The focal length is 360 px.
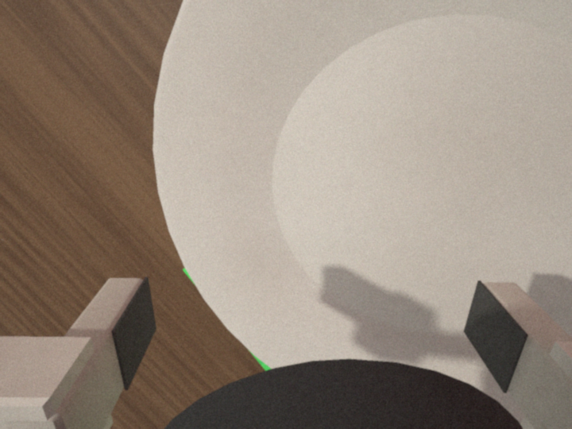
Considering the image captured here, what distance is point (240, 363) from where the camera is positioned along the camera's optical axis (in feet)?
0.75

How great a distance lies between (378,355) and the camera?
176mm

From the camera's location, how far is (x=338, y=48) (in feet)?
0.42

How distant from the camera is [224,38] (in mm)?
130

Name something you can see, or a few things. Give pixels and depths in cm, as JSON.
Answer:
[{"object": "plate", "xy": [369, 171], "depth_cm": 14.5}]

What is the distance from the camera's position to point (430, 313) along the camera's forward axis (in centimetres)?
16.3

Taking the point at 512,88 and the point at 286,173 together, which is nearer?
the point at 512,88

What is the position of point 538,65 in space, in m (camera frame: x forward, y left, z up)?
(0.113, -0.079, 0.047)

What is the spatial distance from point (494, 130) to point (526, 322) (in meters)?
0.07

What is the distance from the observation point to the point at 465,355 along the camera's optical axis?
0.16 m

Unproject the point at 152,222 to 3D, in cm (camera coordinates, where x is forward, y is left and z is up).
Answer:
(20.3, 7.6, -0.4)

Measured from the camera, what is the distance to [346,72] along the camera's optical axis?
0.433ft

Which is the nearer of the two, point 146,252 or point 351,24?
point 351,24

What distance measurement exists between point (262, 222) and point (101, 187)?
0.10 m

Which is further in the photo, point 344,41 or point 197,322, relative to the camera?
point 197,322

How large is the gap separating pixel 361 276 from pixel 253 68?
0.331 ft

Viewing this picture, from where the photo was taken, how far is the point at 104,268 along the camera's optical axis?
0.24 meters

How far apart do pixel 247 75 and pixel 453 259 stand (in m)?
0.11
